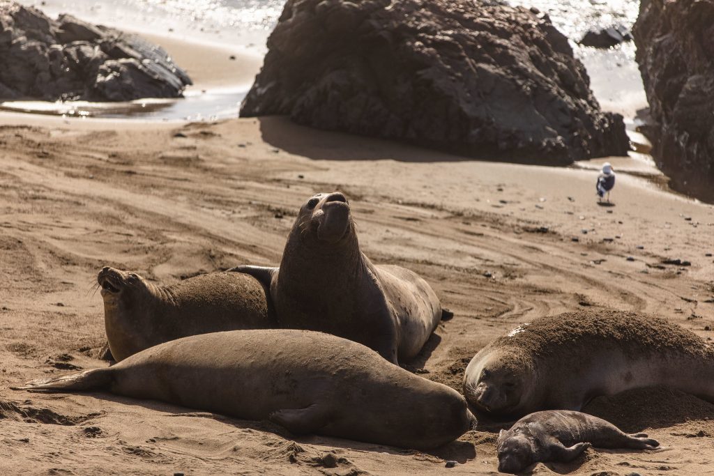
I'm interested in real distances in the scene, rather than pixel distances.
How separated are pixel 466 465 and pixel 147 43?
3497 centimetres

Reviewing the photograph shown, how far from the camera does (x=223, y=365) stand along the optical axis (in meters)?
9.73

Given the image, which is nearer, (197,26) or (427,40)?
(427,40)

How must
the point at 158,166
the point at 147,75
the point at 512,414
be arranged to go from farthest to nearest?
the point at 147,75
the point at 158,166
the point at 512,414

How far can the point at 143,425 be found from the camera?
871 centimetres

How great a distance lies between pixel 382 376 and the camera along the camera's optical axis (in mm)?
9375

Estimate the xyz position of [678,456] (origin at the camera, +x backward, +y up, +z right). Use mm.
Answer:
(-9422, -1120, 1651)

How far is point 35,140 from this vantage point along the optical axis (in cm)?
2606

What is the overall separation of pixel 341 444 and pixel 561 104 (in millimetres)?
22803

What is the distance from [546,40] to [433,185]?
31.2 ft

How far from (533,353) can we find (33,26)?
28183 mm

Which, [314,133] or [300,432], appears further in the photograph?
[314,133]

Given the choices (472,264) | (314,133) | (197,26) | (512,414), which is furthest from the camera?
(197,26)

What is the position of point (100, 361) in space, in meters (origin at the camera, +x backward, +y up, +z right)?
(-11.56, -0.78, -1.61)

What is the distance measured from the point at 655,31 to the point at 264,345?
2598 centimetres

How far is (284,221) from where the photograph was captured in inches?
787

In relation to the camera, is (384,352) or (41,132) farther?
(41,132)

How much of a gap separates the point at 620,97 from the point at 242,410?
33.0m

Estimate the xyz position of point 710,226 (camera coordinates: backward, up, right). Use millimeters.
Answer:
(-22219, 143, 4283)

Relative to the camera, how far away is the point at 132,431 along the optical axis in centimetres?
847

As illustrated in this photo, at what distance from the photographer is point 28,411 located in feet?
28.3

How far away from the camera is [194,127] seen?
2986 centimetres

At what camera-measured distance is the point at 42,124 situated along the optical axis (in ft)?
96.1
